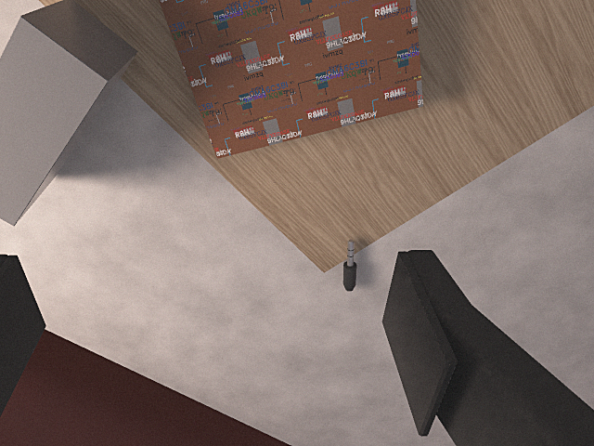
To center on the block, the arm must translate left.
Along the gripper's pointing direction, the block lies ahead of the fingertips by 7.6 inches.
Measured against the claw, the plug lies right.
